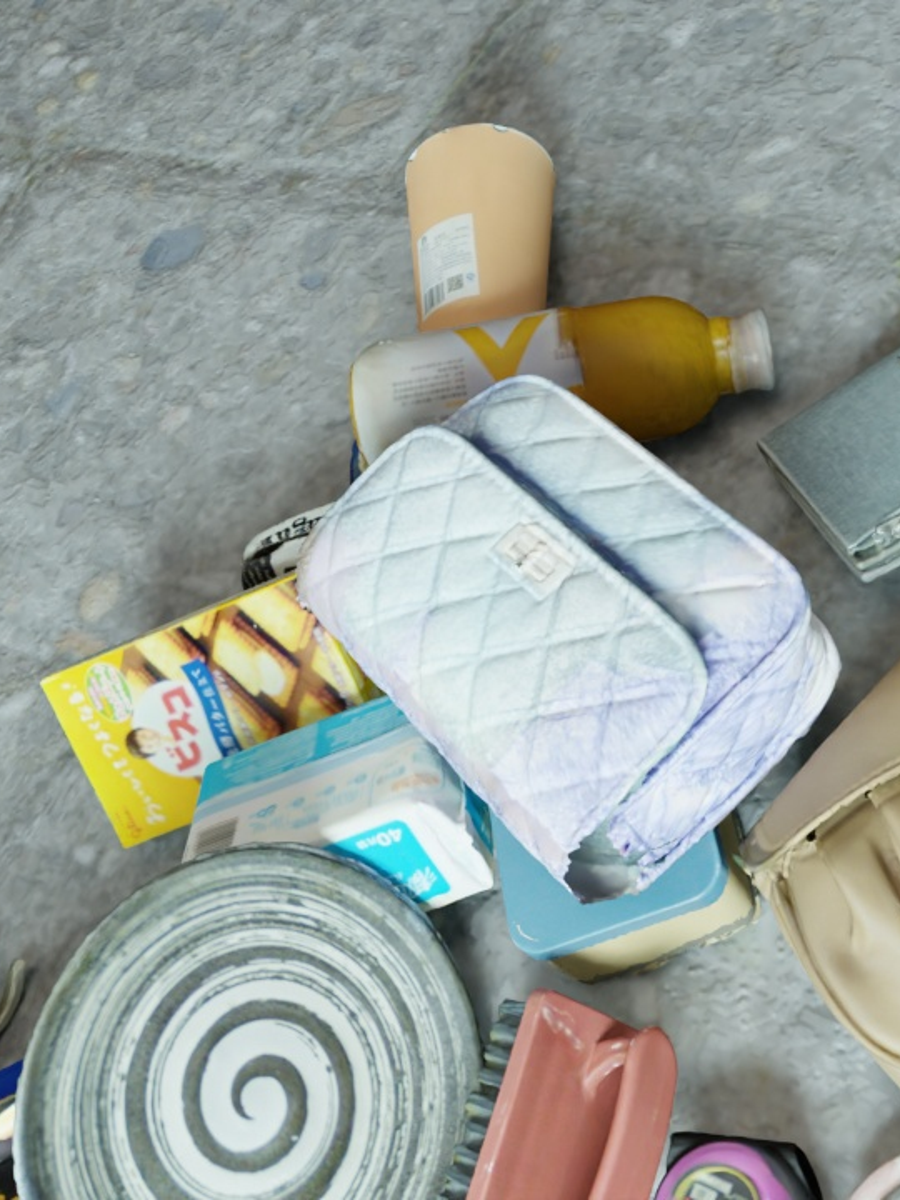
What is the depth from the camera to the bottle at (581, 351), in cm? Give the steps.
Edge pixels: (350, 397), (774, 356)
True size across the view ≈ 19.3 cm
Size in the image = √((774 - 350)² + (397 - 356)²) = 426 px
Focal length ≈ 1530 px
Distance from the camera = focal length × true size / size in the image = 1530 × 19.3 / 426 = 69.3 cm
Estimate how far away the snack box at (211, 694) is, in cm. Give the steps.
Edge pixels: (83, 770), (336, 640)
True size across the view ≈ 12.8 cm
Size in the image = √((336 - 83)² + (770 - 640)²) = 284 px
Distance from the camera = focal length × true size / size in the image = 1530 × 12.8 / 284 = 69.0 cm
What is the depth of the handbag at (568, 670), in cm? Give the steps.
Edge pixels: (397, 441), (750, 794)
True size across the view ≈ 18.5 cm
Size in the image = √((750 - 397)² + (794 - 441)²) = 499 px
Distance from the camera = focal length × true size / size in the image = 1530 × 18.5 / 499 = 56.7 cm
